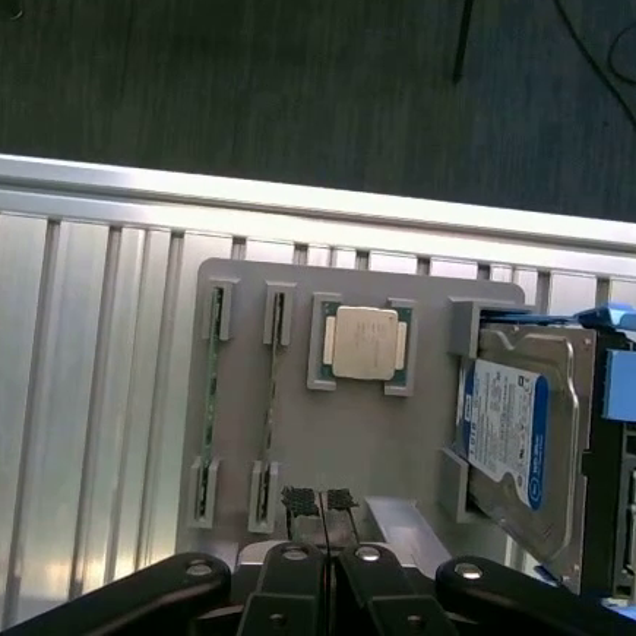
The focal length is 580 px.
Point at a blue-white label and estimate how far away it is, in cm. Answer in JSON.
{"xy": [503, 423], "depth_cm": 28.7}
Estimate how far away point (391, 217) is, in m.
0.37
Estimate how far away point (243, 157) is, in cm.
121.0
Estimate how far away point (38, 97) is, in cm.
120.1
